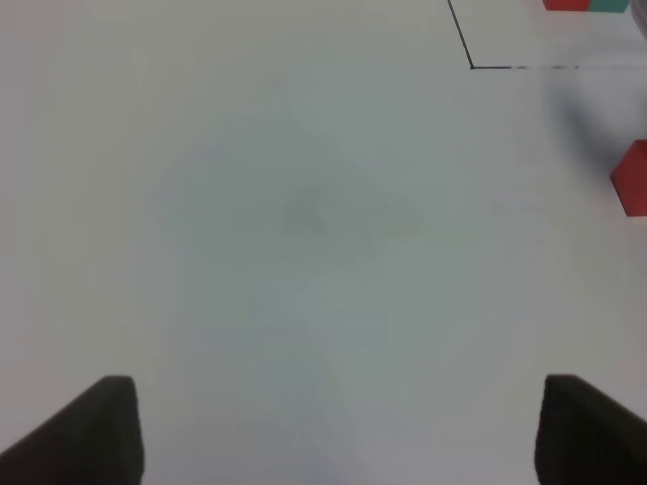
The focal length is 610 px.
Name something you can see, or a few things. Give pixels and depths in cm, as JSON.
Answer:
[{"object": "loose red cube", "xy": [631, 180], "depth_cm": 44.0}]

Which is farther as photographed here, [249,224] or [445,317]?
[249,224]

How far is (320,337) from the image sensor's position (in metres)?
0.376

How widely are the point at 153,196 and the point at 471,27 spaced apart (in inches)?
12.62

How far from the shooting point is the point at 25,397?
1.135 feet

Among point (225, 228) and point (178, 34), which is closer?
point (225, 228)

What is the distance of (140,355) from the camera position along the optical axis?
0.364 meters

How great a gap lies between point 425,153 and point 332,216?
9.5 centimetres

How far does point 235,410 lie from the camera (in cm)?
34.8

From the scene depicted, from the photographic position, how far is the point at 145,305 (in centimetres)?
38.2

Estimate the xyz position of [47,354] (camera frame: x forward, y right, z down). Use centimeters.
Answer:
(36.1, -16.0, 6.7)

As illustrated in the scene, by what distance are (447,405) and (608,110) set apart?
29.4cm

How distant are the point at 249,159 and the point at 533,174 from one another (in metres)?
0.211

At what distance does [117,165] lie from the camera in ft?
1.453

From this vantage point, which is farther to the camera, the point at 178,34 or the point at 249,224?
the point at 178,34

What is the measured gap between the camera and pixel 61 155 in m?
0.445

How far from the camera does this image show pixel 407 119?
484 millimetres

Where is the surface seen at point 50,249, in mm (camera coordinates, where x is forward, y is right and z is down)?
(401, -176, 6)
